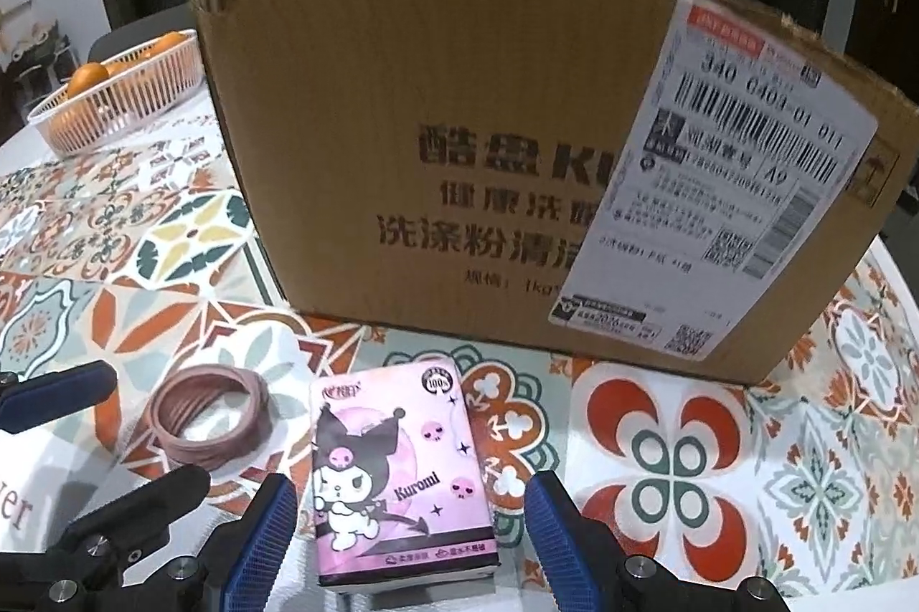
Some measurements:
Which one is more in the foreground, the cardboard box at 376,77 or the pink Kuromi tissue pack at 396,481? the cardboard box
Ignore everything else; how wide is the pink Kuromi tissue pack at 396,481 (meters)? 0.049 metres
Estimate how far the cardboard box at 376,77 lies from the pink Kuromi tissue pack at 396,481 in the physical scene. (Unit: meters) 0.112 metres
